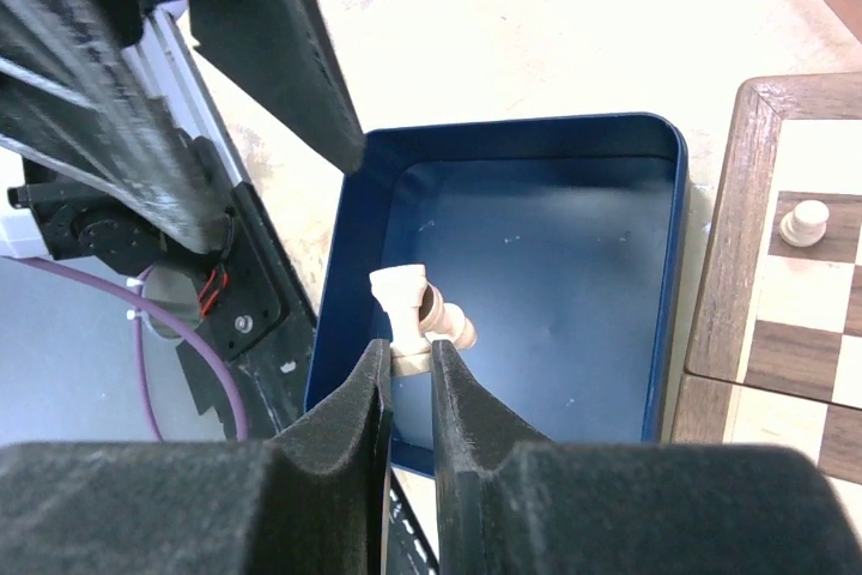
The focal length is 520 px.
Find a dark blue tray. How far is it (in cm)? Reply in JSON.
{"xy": [533, 206], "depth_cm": 30.9}
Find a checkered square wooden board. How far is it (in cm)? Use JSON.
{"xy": [857, 442], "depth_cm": 20.4}
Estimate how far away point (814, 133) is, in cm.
22.6
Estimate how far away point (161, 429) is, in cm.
43.3
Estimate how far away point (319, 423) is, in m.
0.085
